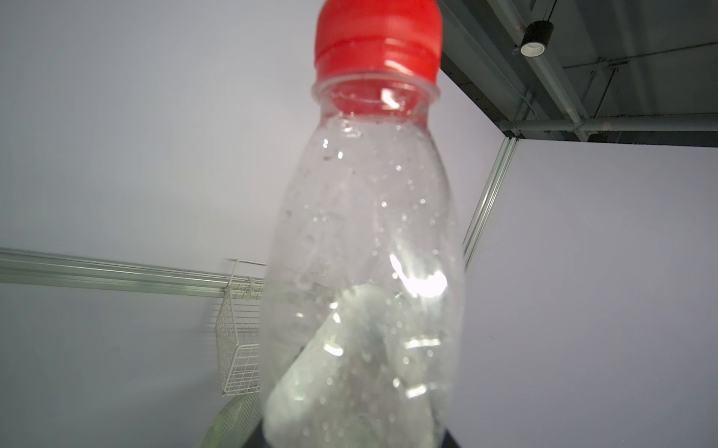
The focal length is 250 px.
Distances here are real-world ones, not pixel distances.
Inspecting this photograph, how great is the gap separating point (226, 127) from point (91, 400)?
473 millimetres

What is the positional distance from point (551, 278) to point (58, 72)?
3.286 ft

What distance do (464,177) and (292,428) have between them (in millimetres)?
796

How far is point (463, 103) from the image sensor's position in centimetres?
67.1

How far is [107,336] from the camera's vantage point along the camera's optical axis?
0.402 meters

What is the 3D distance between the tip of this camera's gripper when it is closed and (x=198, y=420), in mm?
625

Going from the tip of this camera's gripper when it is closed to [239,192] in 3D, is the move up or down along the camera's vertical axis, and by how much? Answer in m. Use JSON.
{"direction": "up", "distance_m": 0.097}

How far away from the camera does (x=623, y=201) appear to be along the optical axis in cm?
58.8

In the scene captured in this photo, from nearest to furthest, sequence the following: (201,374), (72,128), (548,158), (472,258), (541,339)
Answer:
(72,128) → (201,374) → (541,339) → (548,158) → (472,258)

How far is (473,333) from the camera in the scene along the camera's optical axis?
0.789 meters

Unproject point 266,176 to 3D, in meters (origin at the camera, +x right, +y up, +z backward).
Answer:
(-0.157, 0.075, -0.460)

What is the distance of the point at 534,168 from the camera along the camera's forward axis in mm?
748

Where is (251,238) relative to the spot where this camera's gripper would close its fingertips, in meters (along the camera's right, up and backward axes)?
(-0.189, 0.020, -0.382)

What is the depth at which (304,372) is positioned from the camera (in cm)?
6.1

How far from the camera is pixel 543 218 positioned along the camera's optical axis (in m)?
0.705

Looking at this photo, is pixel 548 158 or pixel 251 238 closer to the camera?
pixel 251 238

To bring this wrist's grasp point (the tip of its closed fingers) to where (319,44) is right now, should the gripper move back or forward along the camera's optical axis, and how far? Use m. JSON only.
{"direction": "back", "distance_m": 0.023}

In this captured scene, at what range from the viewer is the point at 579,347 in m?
0.595

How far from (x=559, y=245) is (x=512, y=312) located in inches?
8.27

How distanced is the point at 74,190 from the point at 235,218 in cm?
20.4

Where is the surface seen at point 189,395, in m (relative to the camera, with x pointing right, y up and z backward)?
(-0.321, -0.322, -0.495)

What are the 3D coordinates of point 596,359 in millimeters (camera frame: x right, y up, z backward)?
(551, -294, -568)

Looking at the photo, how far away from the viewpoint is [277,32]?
0.412 m

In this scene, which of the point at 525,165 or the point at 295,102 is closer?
the point at 295,102

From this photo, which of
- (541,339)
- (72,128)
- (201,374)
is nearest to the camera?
(72,128)

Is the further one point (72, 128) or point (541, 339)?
point (541, 339)

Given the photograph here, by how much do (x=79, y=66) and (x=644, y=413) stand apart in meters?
1.085
